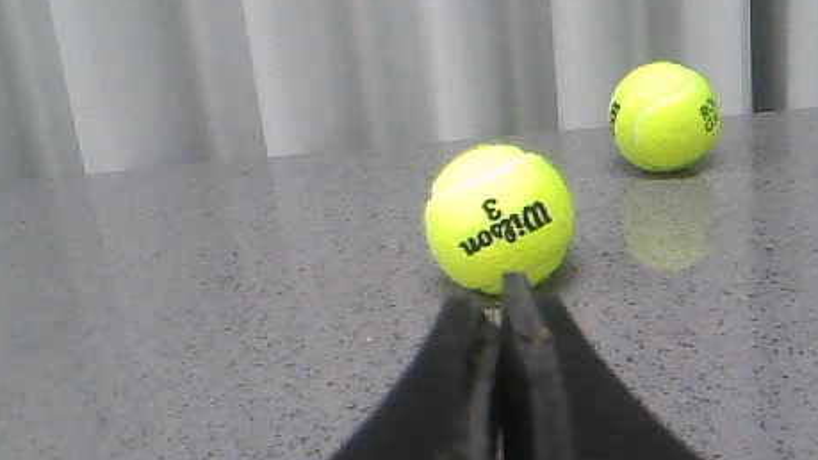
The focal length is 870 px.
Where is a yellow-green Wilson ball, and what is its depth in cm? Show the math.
Position in the image: (499, 216)
Edge pixels: (427, 234), (572, 199)
Size in the image = sqrt((572 - 427)^2 + (234 - 199)^2) = 149 px
Actual size ≈ 6.7 cm
Depth = focal length * actual size / size in the image = 870 * 6.7 / 149 = 39.1 cm
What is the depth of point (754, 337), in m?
0.338
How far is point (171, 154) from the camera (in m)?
0.687
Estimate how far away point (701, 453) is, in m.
0.272
